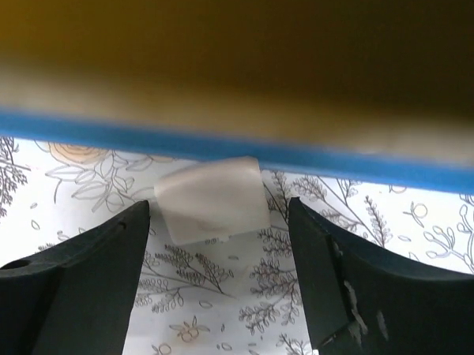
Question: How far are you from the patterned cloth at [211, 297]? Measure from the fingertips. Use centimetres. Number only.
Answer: 4.5

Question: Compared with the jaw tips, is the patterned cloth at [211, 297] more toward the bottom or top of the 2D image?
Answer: bottom

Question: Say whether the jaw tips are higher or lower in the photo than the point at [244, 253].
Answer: higher

